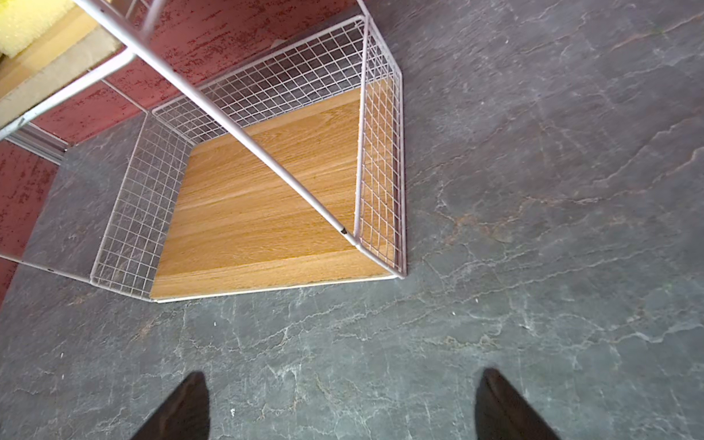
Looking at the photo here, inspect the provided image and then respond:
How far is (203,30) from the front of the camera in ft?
1.74

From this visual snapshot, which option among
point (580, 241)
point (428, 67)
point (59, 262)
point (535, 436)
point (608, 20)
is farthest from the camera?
point (59, 262)

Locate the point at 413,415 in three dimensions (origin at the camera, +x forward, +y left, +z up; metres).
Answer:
(0.279, -0.041, -0.121)

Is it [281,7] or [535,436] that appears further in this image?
[281,7]

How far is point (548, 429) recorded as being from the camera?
0.08 metres

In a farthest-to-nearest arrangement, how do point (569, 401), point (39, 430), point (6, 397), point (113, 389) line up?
point (6, 397)
point (39, 430)
point (113, 389)
point (569, 401)

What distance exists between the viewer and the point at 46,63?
4.97 inches

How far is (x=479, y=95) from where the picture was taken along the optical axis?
1.106 ft

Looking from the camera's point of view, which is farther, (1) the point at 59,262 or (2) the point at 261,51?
(1) the point at 59,262

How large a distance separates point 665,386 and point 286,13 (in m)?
0.52

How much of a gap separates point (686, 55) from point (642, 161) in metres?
0.08

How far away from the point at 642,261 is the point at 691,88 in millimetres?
119

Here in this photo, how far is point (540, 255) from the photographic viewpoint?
10.75 inches

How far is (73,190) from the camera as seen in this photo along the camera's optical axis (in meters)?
0.67

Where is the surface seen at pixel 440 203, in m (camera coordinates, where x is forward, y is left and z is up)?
(0.320, -0.072, 0.015)

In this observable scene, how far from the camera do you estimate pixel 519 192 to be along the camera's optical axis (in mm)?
293

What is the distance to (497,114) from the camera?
1.061 feet

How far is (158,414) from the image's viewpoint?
0.265 feet

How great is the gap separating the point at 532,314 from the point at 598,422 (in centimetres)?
6.0

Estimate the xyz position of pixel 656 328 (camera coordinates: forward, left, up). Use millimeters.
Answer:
(233, -171, -56)

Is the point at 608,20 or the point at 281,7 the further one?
the point at 281,7

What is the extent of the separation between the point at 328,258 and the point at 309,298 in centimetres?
4.0

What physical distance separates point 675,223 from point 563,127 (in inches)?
3.59
